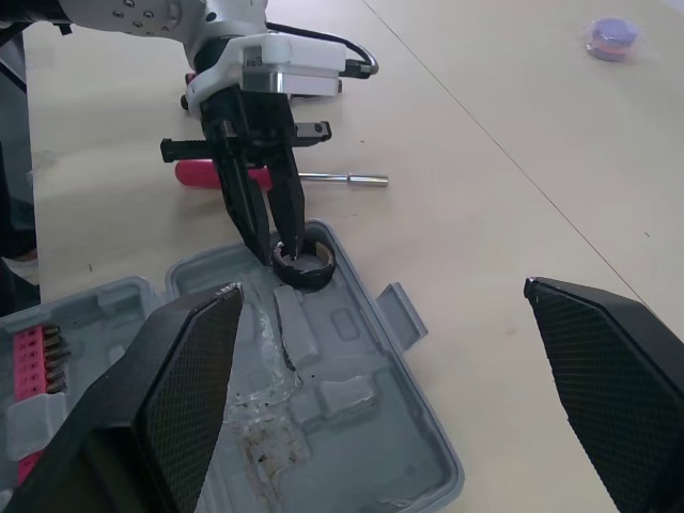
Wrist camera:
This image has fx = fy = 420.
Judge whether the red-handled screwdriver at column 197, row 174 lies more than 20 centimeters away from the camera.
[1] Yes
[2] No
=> [1] Yes
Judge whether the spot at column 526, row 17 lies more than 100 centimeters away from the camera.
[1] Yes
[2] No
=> [2] No
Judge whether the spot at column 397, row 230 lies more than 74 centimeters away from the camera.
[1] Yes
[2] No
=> [2] No
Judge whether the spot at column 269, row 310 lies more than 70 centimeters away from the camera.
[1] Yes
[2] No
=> [2] No
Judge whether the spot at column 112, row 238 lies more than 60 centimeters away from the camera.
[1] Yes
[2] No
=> [2] No
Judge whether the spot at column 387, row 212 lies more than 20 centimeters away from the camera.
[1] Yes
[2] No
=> [1] Yes
